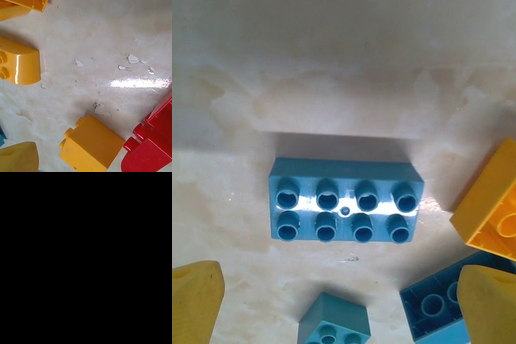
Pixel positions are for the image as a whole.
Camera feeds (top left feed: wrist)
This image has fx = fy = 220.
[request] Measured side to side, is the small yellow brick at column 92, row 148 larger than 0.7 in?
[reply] Yes.
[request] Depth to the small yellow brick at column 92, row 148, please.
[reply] 16.6 cm.
